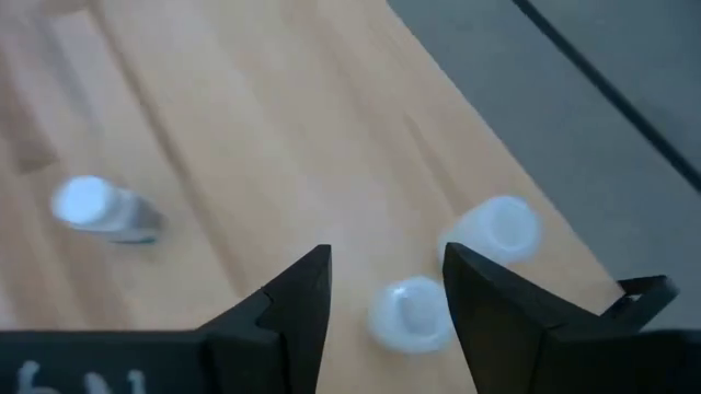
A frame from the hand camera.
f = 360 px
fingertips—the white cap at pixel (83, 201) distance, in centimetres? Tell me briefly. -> 27.8 cm from the fingertips.
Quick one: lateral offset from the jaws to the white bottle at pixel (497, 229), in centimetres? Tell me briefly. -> 5.7 cm to the right or so.
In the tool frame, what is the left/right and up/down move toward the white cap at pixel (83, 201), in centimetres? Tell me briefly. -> Move 22.3 cm to the left and 4.2 cm down.
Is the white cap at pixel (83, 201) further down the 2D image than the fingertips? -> No.
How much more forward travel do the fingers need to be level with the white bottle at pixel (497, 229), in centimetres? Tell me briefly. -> 5.8 cm.
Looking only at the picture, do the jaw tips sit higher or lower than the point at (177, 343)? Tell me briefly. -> In the picture, the jaw tips appear higher than the point at (177, 343).
